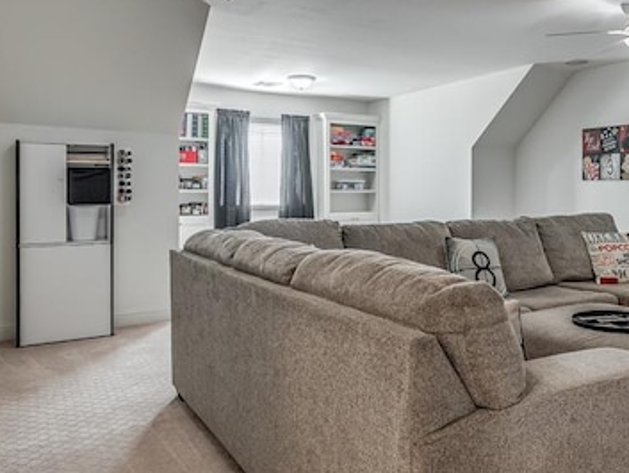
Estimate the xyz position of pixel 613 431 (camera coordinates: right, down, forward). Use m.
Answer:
(0.80, 0.51, 1.59)

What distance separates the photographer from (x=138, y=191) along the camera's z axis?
4.97 meters

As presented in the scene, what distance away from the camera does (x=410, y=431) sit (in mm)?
1332

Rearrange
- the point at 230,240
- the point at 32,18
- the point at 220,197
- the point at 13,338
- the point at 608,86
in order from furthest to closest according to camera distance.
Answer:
the point at 220,197 > the point at 608,86 > the point at 13,338 > the point at 32,18 > the point at 230,240

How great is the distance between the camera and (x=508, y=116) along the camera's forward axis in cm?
620

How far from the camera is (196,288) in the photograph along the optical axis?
2805 mm

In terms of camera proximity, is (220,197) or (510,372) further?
(220,197)

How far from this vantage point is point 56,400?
3.40 m

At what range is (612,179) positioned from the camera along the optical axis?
570 cm

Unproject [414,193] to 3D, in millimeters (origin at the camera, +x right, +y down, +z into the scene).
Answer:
(1242, -536, 7392)

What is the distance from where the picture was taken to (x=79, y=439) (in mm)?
2872

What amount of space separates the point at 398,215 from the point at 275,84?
231cm

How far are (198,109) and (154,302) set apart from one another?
8.45 ft

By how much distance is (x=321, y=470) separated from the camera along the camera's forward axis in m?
1.74

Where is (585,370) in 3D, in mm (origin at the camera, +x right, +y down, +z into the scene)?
(741, 363, 1631)

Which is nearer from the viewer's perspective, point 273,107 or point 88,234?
point 88,234

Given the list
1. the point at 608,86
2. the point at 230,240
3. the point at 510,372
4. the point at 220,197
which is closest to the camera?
the point at 510,372

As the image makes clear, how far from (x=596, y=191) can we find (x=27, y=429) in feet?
17.2

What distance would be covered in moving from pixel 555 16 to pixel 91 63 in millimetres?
3266

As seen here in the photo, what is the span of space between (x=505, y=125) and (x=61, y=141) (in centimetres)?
429

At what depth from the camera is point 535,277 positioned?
13.5 ft

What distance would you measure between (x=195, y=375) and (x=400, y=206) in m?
5.14
